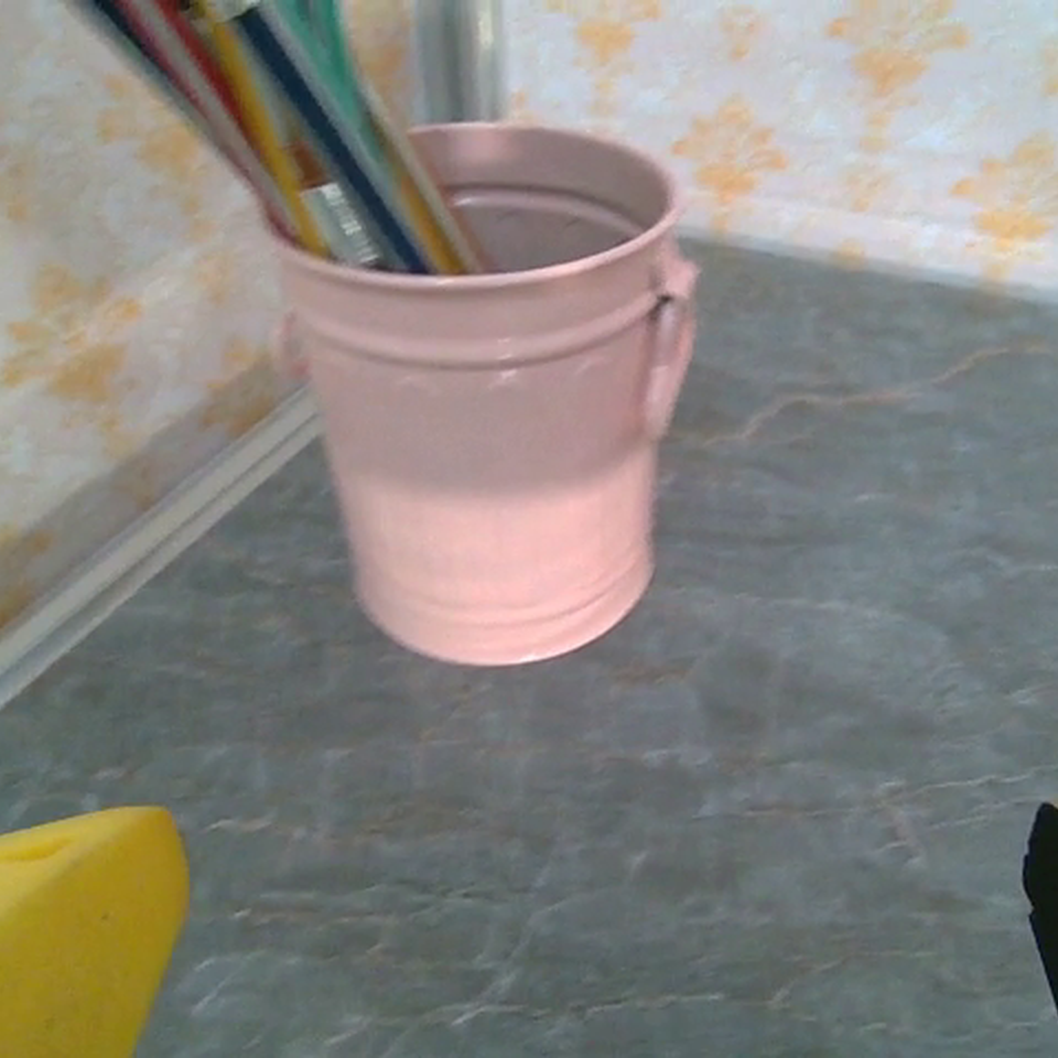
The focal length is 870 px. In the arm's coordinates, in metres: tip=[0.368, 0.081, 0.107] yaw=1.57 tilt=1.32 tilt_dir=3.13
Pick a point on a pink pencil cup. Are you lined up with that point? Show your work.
Pink pencil cup: at (490, 419)
Going straight down, the gripper lands: below the picture
Offset right in the picture: about -0.022 m
Offset up in the picture: about 0.109 m
Picture right, in the arm's axes = (cos(yaw), sin(yaw)) = (cos(1.57), sin(1.57)) = (0.001, 1.000)
Picture up, in the arm's axes = (-sin(yaw), cos(yaw)) = (-1.000, 0.001)
Move = offset right * picture right + offset up * picture up = -0.022 * (0.001, 1.000) + 0.109 * (-1.000, 0.001) = (-0.109, -0.022) m
New position = tip + move = (0.368, 0.081) + (-0.109, -0.022) = (0.259, 0.059) m
Length of the move = sqrt((-0.109)^2 + (-0.022)^2) = 0.111 m
Lined up (within 0.02 m)? 0.111 >= 0.02, so no
